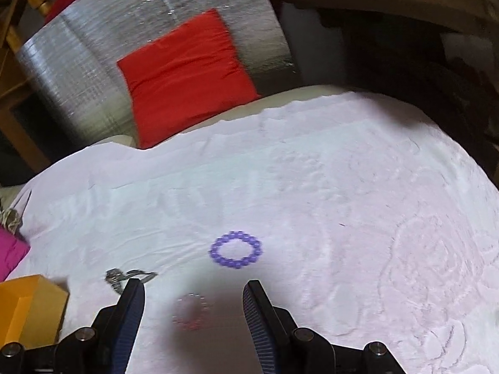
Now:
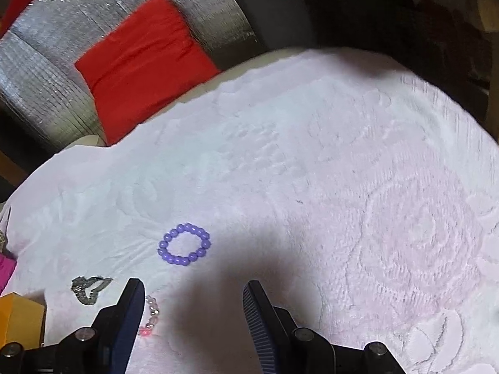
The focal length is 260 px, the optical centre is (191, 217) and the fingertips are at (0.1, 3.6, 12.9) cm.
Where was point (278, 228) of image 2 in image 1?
[322, 244]
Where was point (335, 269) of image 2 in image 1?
[370, 281]
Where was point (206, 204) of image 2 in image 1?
[256, 216]
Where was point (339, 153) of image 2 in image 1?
[375, 189]
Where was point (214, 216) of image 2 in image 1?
[265, 228]
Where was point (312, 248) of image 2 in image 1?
[351, 263]
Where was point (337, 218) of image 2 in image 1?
[372, 241]
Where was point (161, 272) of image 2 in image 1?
[211, 272]
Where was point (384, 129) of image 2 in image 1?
[412, 173]
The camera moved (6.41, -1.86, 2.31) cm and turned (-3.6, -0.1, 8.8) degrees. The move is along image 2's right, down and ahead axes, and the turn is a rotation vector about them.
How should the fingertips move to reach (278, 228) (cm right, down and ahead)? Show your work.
Same point in image 1: (322, 244)
Lens distortion: too large to triangulate
Depth by eye ~ 23.0 cm
Right of the camera ~ 8.1 cm
Down from the camera ~ 1.0 cm
From the fingertips = (right, down, depth) - fingertips = (8.1, 1.0, 23.0) - (0.1, 3.6, 12.9) = (8.0, -2.6, 10.1) cm
Would the fingertips close on that exact spot? no
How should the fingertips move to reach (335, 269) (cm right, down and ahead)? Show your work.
Same point in image 1: (370, 281)
Lens distortion: too large to triangulate
Depth by eye ~ 17.9 cm
Right of the camera ~ 11.4 cm
Down from the camera ~ 4.1 cm
From the fingertips = (right, down, depth) - fingertips = (11.4, 4.1, 17.9) - (0.1, 3.6, 12.9) = (11.3, 0.5, 5.0) cm
Would the fingertips close on that exact spot? no
